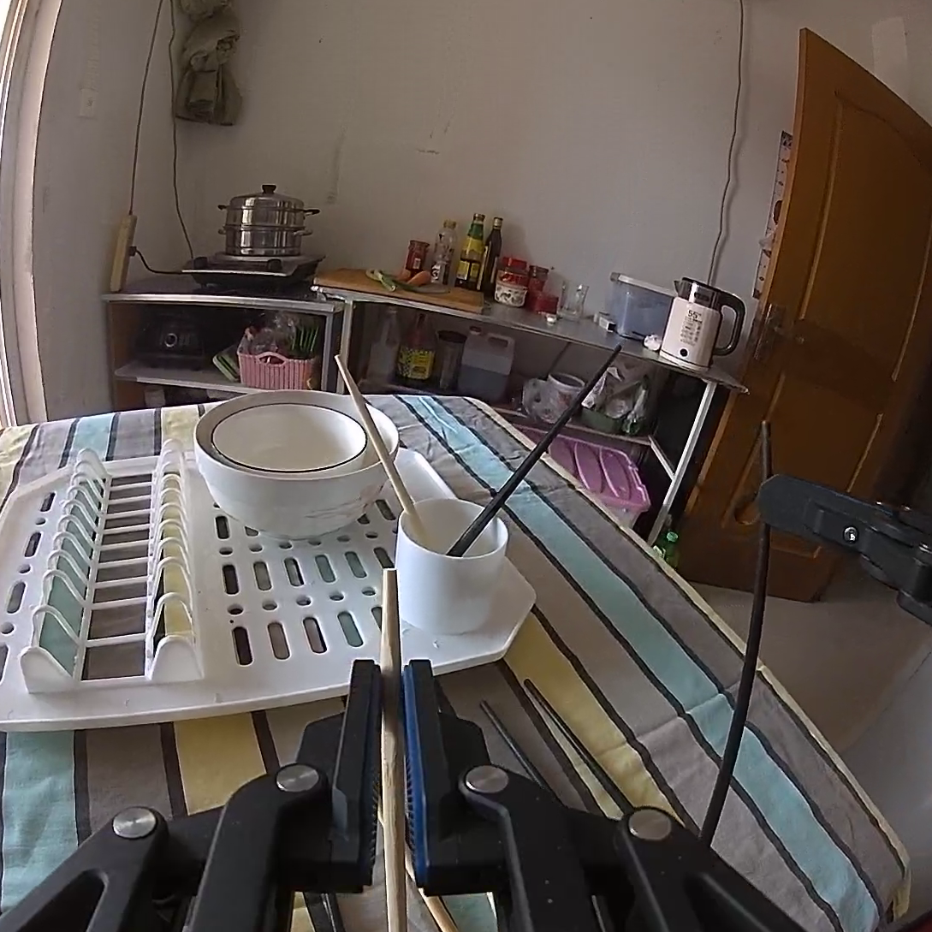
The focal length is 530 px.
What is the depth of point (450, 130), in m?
1.307
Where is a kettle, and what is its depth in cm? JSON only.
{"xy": [698, 309], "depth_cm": 110.7}
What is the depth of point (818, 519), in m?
0.131
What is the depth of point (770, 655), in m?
1.397
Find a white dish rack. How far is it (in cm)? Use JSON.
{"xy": [118, 598], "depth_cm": 32.0}
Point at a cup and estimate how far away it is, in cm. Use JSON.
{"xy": [446, 595], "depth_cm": 31.2}
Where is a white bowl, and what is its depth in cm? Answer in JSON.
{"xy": [256, 478], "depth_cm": 33.0}
